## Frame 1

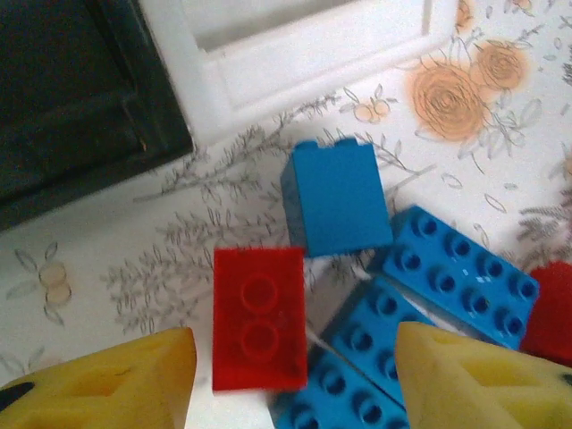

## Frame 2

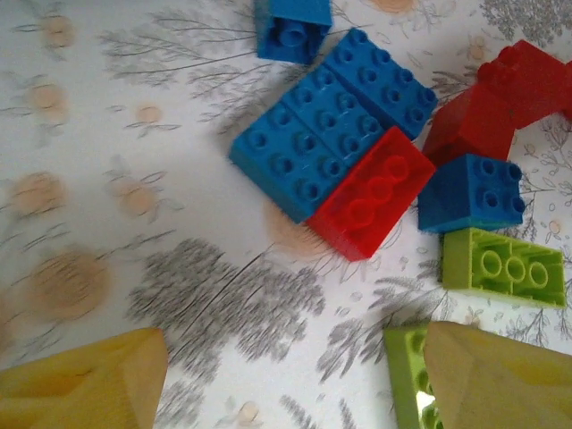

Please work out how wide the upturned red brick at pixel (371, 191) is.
0.032m
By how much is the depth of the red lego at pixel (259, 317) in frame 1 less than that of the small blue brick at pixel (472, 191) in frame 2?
0.041m
